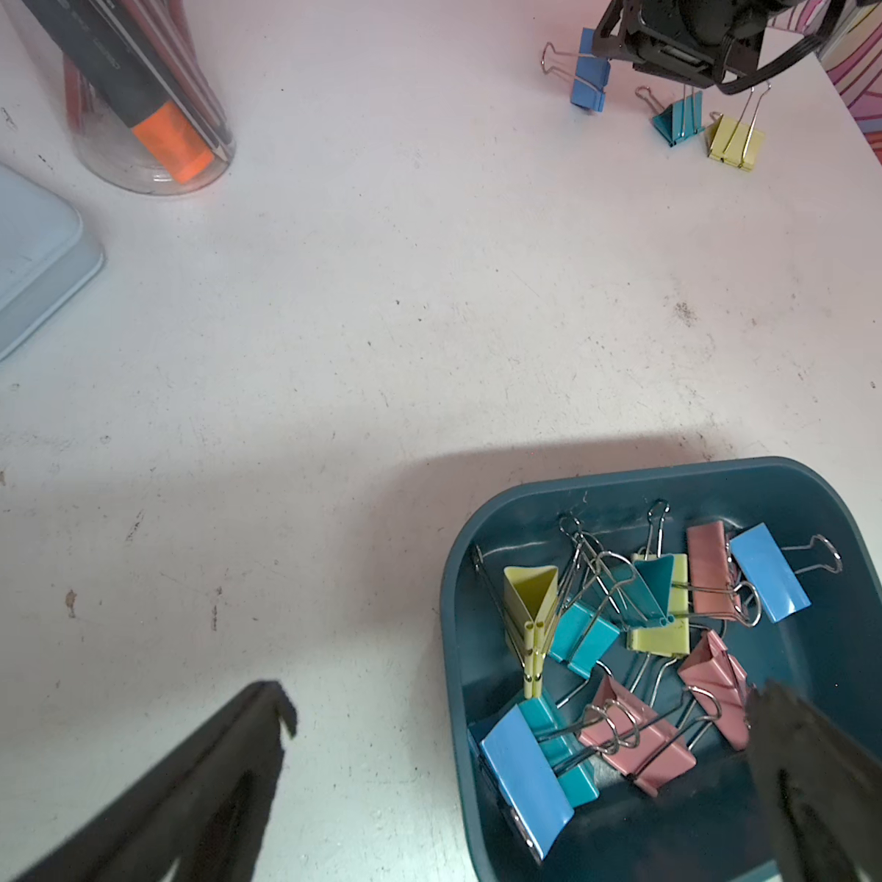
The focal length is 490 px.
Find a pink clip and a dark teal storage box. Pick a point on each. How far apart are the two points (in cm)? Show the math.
Pink clip: at (650, 773), depth ~ 25.1 cm
Dark teal storage box: at (689, 834), depth ~ 23.0 cm
Gap across the image ~ 1.8 cm
Depth gap = 25.1 - 23.0 = 2.1 cm
Distance = sqrt(gap across the image**2 + depth gap**2) = sqrt(1.8**2 + 2.1**2) = 2.8 cm
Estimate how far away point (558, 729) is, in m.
0.232
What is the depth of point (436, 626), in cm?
25.6
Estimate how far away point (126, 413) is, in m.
0.244
